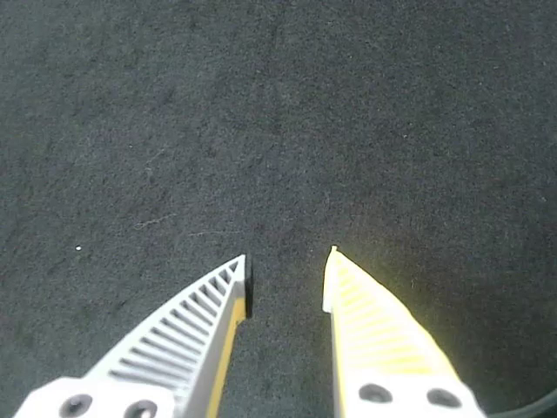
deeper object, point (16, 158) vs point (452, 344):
point (16, 158)
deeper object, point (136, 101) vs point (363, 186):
point (136, 101)
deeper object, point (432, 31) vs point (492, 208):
point (432, 31)
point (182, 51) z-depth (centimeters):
23.2
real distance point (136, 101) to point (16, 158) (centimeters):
7.3
